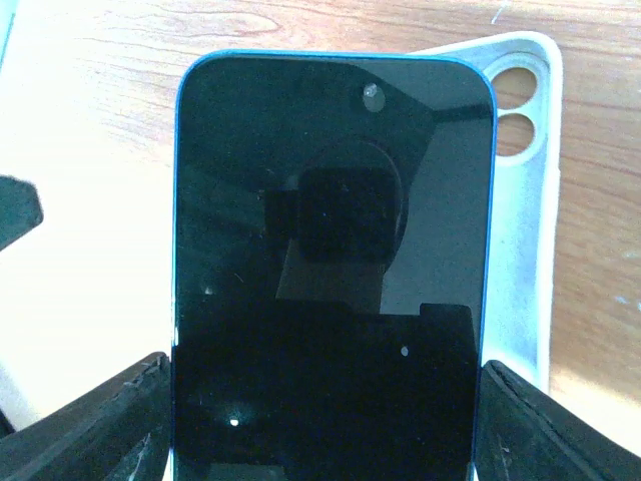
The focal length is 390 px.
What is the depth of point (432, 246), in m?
0.089
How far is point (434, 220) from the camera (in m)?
0.088
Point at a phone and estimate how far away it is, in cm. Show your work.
Pixel: (333, 194)
Edge pixels: (175, 265), (485, 272)
Span in the image = sqrt((485 - 175)^2 + (272 - 265)^2) = 310 px
Real span ≈ 7.1 cm
Distance = focal length * real span / span in the image = 390 * 7.1 / 310 = 8.9 cm
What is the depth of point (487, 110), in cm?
8.7
